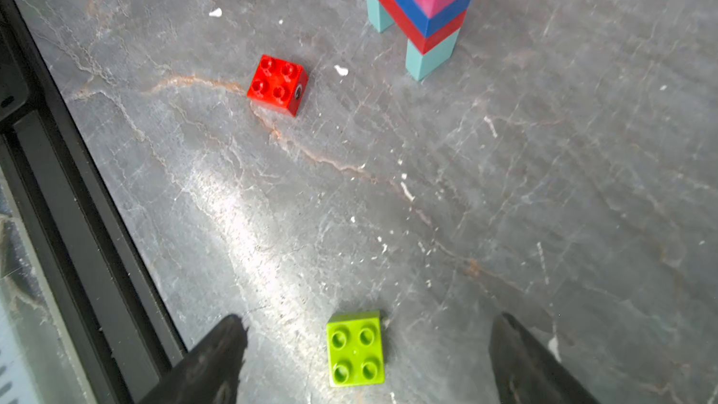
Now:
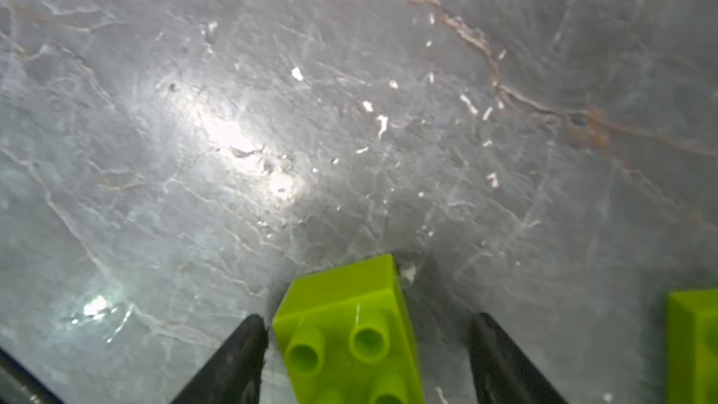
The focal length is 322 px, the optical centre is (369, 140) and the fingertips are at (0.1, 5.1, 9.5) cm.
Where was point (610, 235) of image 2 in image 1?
[478, 321]
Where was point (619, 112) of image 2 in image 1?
[482, 263]
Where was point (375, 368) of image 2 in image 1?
[366, 351]
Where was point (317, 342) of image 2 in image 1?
[344, 333]
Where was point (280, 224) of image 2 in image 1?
[331, 286]
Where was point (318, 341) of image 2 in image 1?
[345, 333]
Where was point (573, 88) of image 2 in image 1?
[464, 249]
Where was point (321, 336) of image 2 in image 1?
[346, 332]
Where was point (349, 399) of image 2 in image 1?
[353, 364]
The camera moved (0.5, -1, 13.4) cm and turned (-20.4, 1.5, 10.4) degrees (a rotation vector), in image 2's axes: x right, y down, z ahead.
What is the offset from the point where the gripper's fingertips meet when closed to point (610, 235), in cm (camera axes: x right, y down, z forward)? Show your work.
In image 1: (478, 321)
Lens distortion: small
With the camera's turn undone = (478, 321) rotated by (20.4, -1.5, -10.4) degrees = (475, 172)
Shift in x = 475 − 610 = -135 px
Pixels from centre = 475 − 369 = 106 px
Depth = (focal length × move right − pixels from centre × move ahead) / shift = (322 × 0.5 − 106 × 13.4) / (-135) = (161 − 1420.4) / (-135) = -1259.4 / (-135) = 9.3 cm
Right of the camera ≈ 7.0 cm
Down from the camera ≈ 2.6 cm
From the fingertips = (right, down, depth) − fingertips = (7.0, 2.6, 9.3) − (0.1, 5.1, 9.5) = (6.9, -2.5, -0.2) cm
Between the fingers? no
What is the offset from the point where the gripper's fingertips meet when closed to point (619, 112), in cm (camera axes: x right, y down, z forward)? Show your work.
In image 1: (482, 263)
Lens distortion: small
With the camera's turn undone = (482, 263) rotated by (20.4, -1.5, -10.4) degrees = (476, 123)
Shift in x = 476 − 619 = -143 px
Pixels from centre = 476 − 369 = 107 px
Depth = (focal length × move right − pixels from centre × move ahead) / shift = (322 × 0.5 − 107 × 13.4) / (-143) = (161 − 1433.8) / (-143) = -1272.8 / (-143) = 8.9 cm
Right of the camera = (x − centre x) × depth / focal length = (619 − 369) × 8.9 / 322 = 6.9 cm
Down from the camera = (y − centre y) × depth / focal length = (112 − 140) × 8.9 / 322 = -0.8 cm
From the fingertips = (right, down, depth) − fingertips = (6.9, -0.8, 8.9) − (0.1, 5.1, 9.5) = (6.8, -5.9, -0.6) cm
Between the fingers? no
